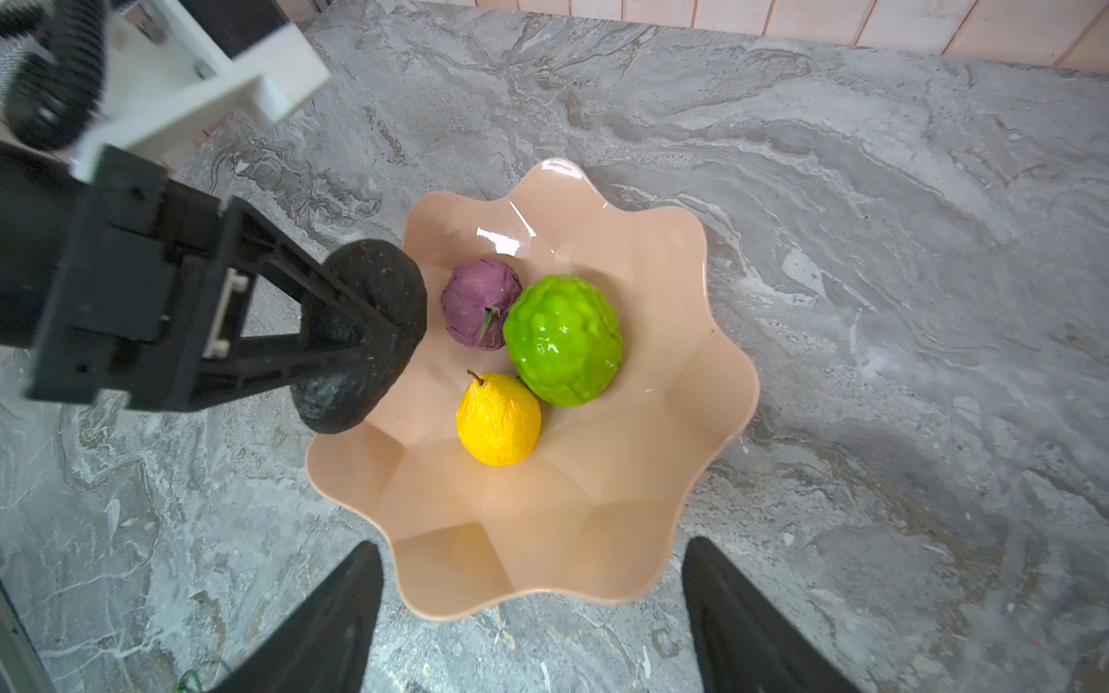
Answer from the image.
<question>Tell me the width of the green fruit near [564, 342] in the real world. (in cm) Number only.</question>
<answer>6.3</answer>
<question>What gripper opening do I need for the yellow fruit near [498, 417] in cm? Number only.</question>
<answer>4.9</answer>
<question>Now find how far the peach fruit bowl near [564, 523] is from the purple round fruit near [483, 290]. (in cm) Number only.</question>
<answer>13.4</answer>
<question>Which of the purple round fruit near [483, 290] and the green fruit near [564, 342] is at the greater distance from the camera?</question>
<answer>purple round fruit</answer>
<question>Please give distance of the green fruit near [564, 342] from the yellow fruit near [498, 417]. (in cm) Number only.</question>
<answer>5.4</answer>
<question>Let me know the depth of the yellow fruit near [498, 417]. (in cm) Number only.</question>
<answer>21.4</answer>
